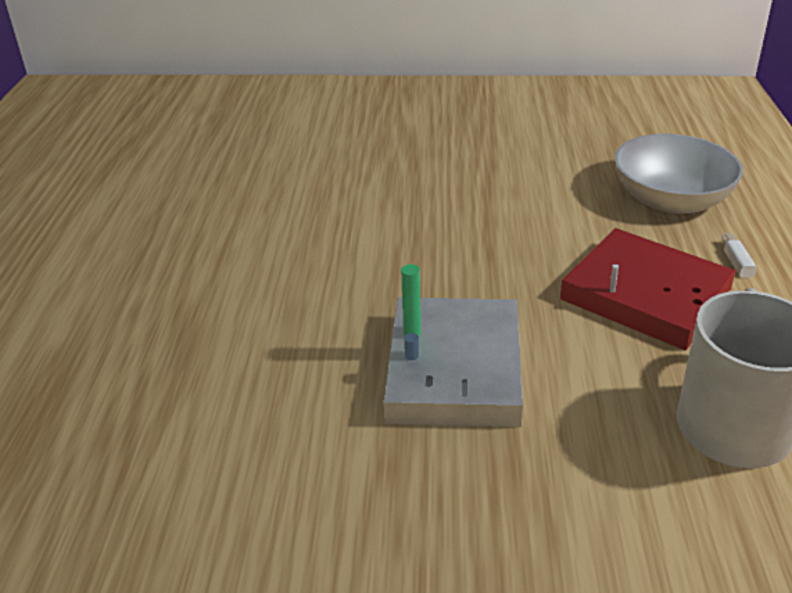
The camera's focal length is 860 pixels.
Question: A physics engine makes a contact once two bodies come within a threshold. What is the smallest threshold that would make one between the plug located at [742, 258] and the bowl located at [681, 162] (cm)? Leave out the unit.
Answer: 3.4

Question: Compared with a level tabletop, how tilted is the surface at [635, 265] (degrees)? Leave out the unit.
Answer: 0

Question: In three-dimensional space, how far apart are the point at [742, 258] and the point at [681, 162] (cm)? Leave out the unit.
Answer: 17.5

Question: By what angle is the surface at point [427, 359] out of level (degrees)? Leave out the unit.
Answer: 0

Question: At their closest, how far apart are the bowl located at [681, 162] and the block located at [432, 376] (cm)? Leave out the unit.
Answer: 20.4

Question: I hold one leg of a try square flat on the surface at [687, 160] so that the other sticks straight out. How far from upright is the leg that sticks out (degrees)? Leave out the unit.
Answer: 54

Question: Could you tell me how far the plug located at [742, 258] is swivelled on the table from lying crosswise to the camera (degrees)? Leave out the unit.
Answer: 88

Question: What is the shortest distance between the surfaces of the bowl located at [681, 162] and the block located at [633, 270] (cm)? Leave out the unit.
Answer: 5.6

